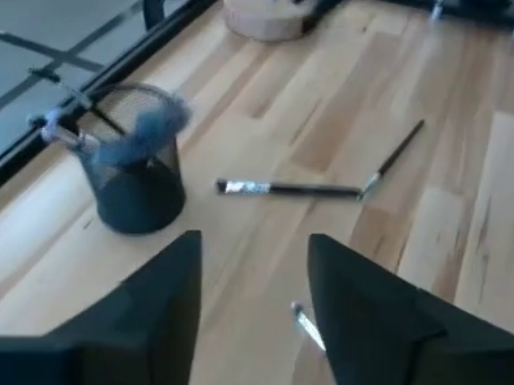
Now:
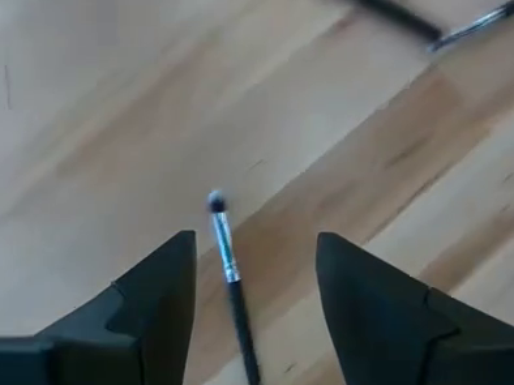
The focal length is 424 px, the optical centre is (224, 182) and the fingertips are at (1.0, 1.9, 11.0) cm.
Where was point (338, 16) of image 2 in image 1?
[307, 203]
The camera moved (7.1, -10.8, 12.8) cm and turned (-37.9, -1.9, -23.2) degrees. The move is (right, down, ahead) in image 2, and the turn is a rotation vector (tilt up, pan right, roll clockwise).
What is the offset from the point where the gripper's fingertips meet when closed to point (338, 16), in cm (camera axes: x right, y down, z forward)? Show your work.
In image 1: (307, 203)
Lens distortion: small
With the camera's turn undone = (307, 203) rotated by (37.9, 1.9, 23.2) degrees = (385, -61)
Shift in y = -61 - 16 = -77 px
Pixels from centre = -61 - 182 = -243 px
Depth = (focal length * move down - pixels from centre * move ahead) / shift = (424 * (-10.8) - (-243) * 12.8) / (-77) = (-4579.2 - (-3110.4)) / (-77) = -1468.8 / (-77) = 19.1 cm
Right of the camera = (x - centre x) * depth / focal length = (338 - 224) * 19.1 / 424 = 5.1 cm
Down from the camera = (y - centre y) * depth / focal length = (16 - 182) * 19.1 / 424 = -7.5 cm
From the fingertips = (right, down, depth) - fingertips = (5.1, -7.5, 19.1) - (1.0, 1.9, 11.0) = (4.1, -9.4, 8.1) cm
Between the fingers? no
